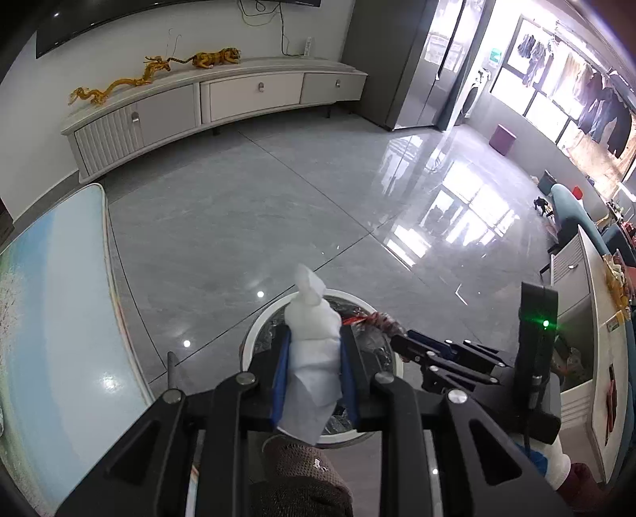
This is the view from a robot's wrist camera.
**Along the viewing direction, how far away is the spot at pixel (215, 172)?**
roughly 94.1 cm

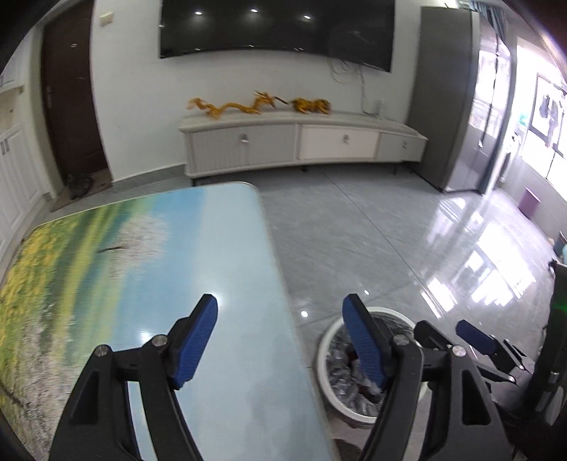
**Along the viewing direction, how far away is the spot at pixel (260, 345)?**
roughly 17.4 cm

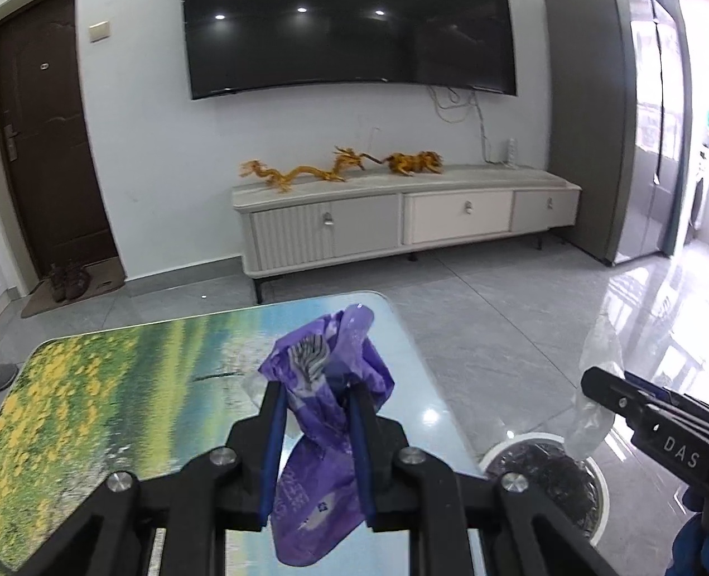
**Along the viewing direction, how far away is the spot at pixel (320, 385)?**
roughly 10.5 cm

